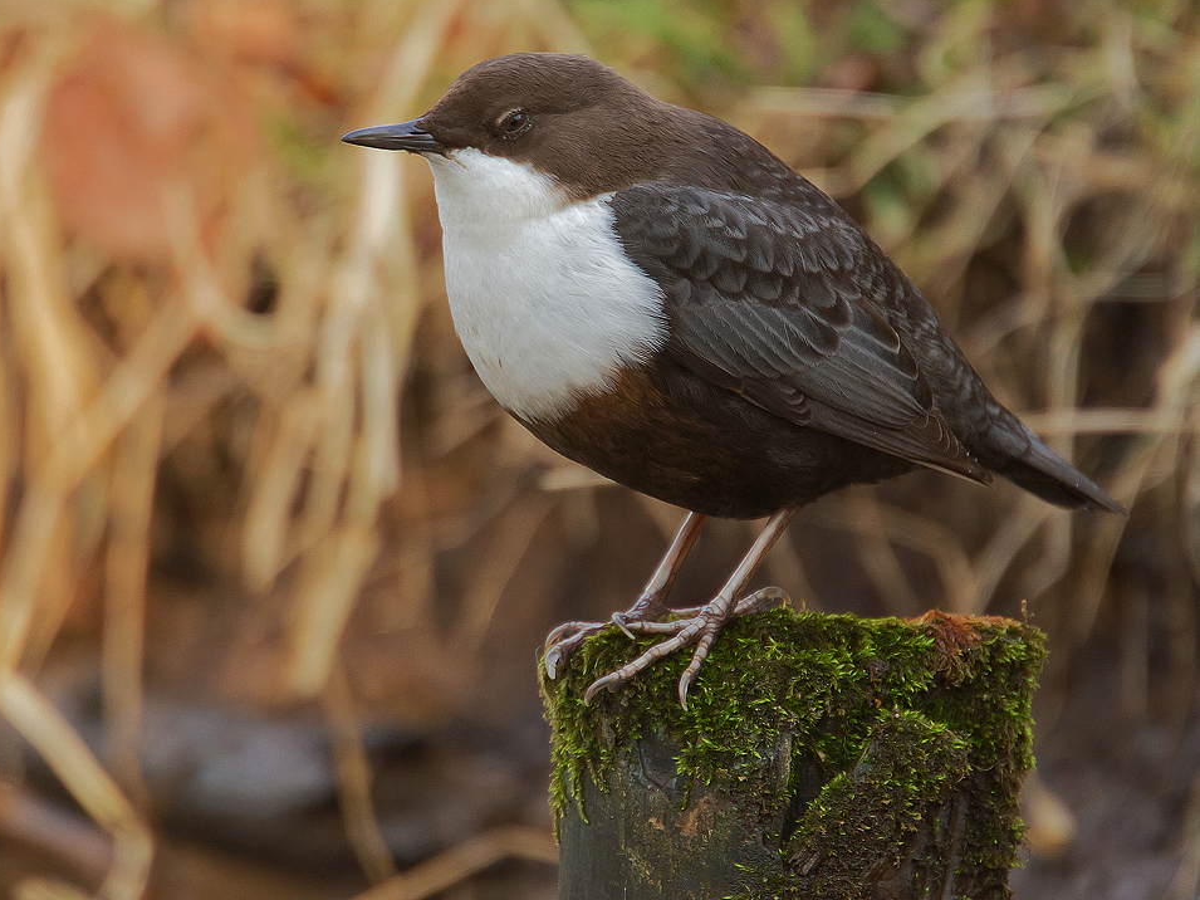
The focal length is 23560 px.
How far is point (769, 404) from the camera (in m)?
4.28
